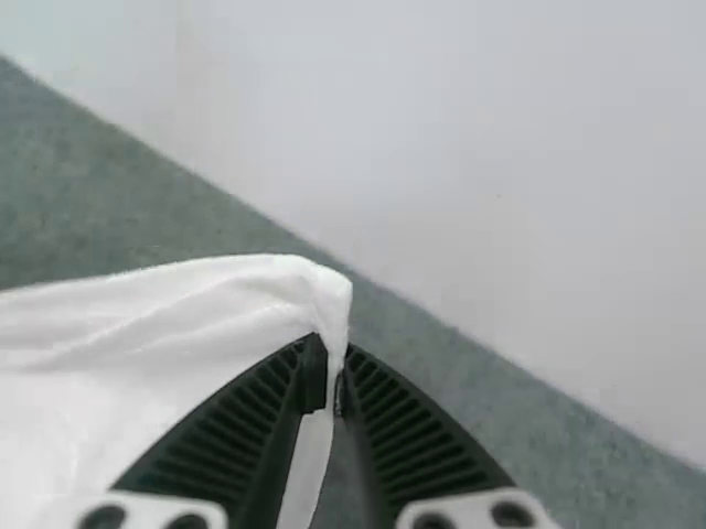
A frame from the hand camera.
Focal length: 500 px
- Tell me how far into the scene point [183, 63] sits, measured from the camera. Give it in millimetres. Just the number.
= 373
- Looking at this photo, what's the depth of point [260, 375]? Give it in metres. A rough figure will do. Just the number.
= 0.11
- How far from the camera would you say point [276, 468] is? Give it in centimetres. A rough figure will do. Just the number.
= 10
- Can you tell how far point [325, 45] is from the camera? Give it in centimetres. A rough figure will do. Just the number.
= 34
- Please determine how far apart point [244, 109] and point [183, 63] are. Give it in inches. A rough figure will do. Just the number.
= 2
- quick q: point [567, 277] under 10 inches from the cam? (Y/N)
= N
